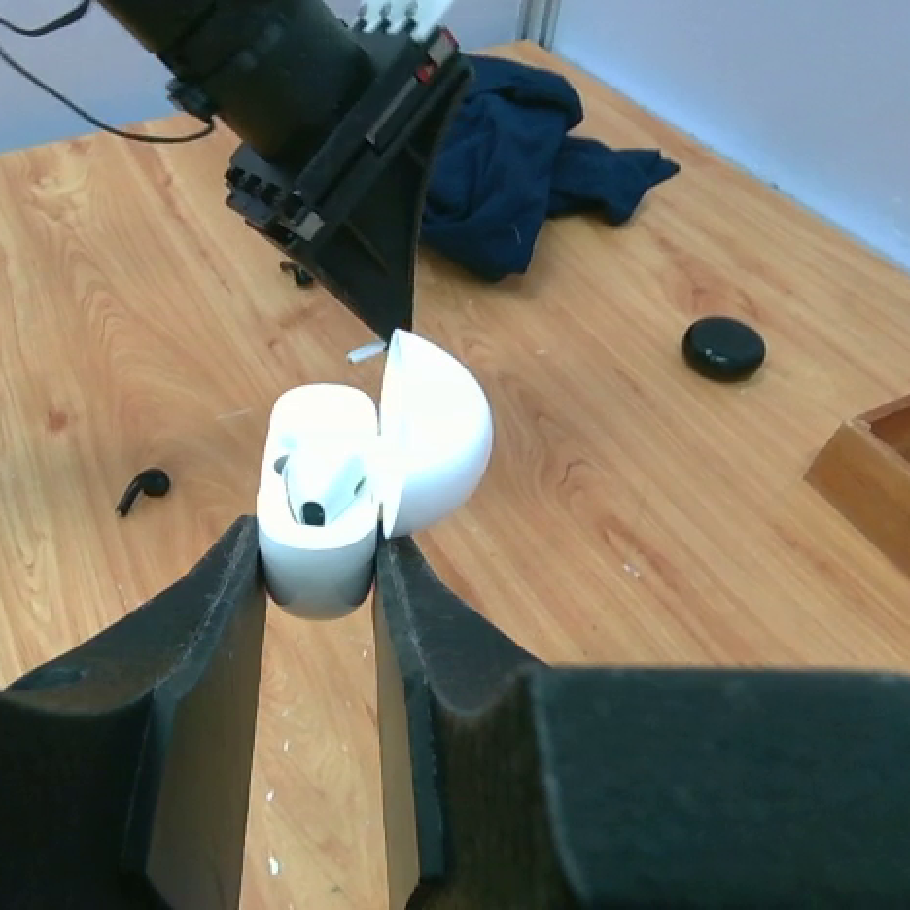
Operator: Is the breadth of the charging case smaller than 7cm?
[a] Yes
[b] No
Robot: a
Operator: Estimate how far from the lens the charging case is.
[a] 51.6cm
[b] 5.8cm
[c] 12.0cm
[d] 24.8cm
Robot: c
